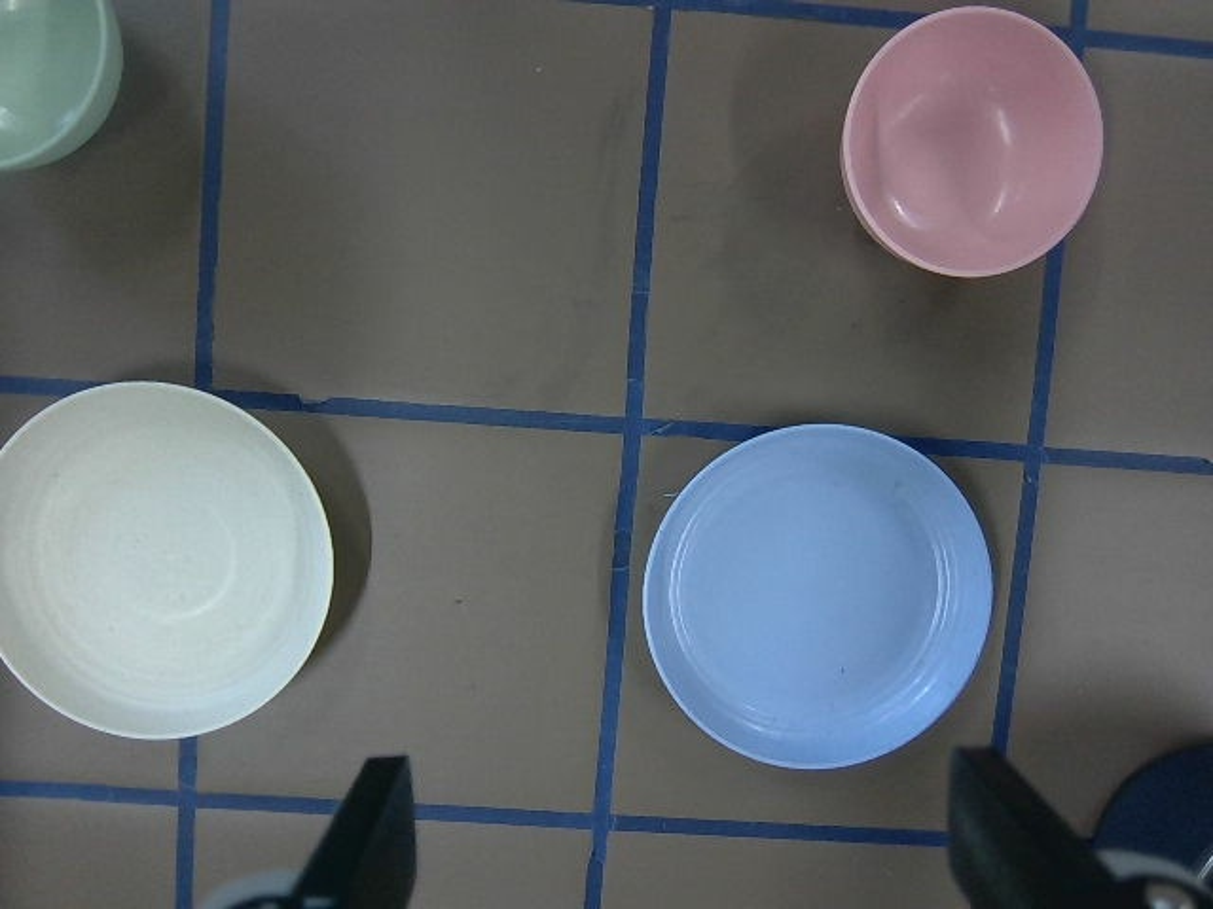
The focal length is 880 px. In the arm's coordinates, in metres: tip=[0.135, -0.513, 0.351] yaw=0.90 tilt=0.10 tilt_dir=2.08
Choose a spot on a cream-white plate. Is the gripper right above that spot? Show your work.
Cream-white plate: at (156, 559)
Where the gripper would land: (612, 539)
Error right in the picture ≈ -0.260 m
Error up in the picture ≈ -0.004 m
Picture right, in the arm's axes = (cos(yaw), sin(yaw)) = (cos(0.90), sin(0.90)) = (0.622, 0.783)
Picture up, in the arm's axes = (-sin(yaw), cos(yaw)) = (-0.783, 0.622)
Move = error right × picture right + error up × picture up = -0.260 × (0.622, 0.783) + (-0.004) × (-0.783, 0.622) = (-0.159, -0.206) m
Target = tip + move = (0.135, -0.513) + (-0.159, -0.206) = (-0.024, -0.719) m
Length of the move = √((-0.159)² + (-0.206)²) = 0.260 m
Lined up (within 0.02 m)? 0.260 ≥ 0.02, so no
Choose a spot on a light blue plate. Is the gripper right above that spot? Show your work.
Light blue plate: at (815, 595)
Where the gripper would land: (612, 539)
Error right in the picture ≈ 0.120 m
Error up in the picture ≈ -0.037 m
Picture right, in the arm's axes = (cos(yaw), sin(yaw)) = (cos(0.90), sin(0.90)) = (0.622, 0.783)
Picture up, in the arm's axes = (-sin(yaw), cos(yaw)) = (-0.783, 0.622)
Move = error right × picture right + error up × picture up = 0.120 × (0.622, 0.783) + (-0.037) × (-0.783, 0.622) = (0.104, 0.071) m
Target = tip + move = (0.135, -0.513) + (0.104, 0.071) = (0.239, -0.442) m
Length of the move = √(0.104² + 0.071²) = 0.126 m
Lined up (within 0.02 m)? 0.126 ≥ 0.02, so no
